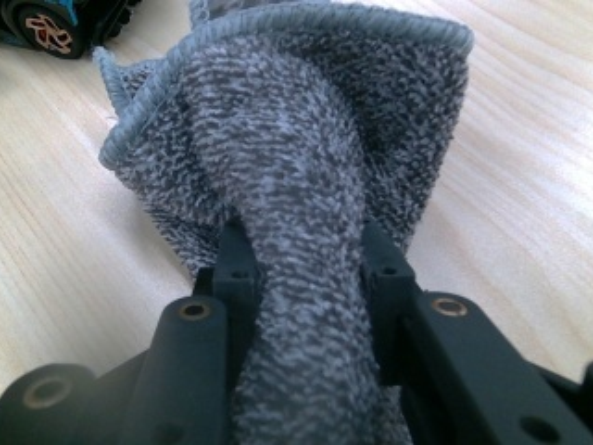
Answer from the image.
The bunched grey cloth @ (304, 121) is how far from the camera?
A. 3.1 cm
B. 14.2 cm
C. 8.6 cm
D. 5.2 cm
C. 8.6 cm
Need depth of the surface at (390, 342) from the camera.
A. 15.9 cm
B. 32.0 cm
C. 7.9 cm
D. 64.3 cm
C. 7.9 cm
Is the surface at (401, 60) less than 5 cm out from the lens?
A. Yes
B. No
B. No
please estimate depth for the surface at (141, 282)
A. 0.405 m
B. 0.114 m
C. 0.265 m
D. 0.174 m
B. 0.114 m
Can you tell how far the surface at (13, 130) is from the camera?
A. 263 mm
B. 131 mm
B. 131 mm
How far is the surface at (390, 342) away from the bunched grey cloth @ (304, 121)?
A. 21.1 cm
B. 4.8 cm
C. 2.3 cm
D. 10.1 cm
B. 4.8 cm
